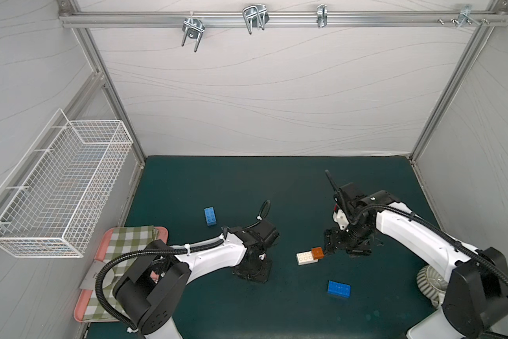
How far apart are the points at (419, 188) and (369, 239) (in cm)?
58.9
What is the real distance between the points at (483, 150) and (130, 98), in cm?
119.2
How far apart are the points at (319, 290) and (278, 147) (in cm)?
59.5
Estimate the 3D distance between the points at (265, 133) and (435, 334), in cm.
87.2
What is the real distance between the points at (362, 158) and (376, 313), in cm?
65.2
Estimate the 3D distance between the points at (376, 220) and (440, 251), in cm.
13.8
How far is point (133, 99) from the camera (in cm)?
104.8
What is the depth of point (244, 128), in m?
1.159
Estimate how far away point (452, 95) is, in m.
1.021
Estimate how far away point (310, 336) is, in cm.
79.2
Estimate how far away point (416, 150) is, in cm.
123.0
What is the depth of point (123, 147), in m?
0.782
